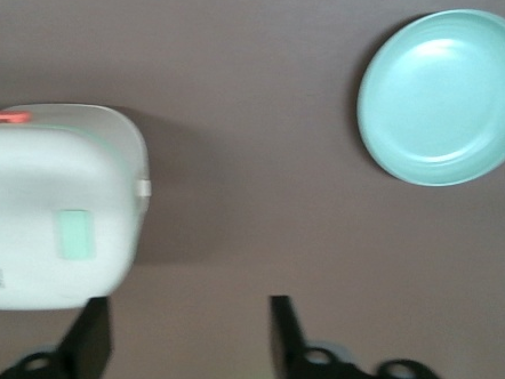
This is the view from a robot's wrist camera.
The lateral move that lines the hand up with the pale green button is 107 millimetres left.
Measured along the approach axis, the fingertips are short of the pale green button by 192 millimetres.
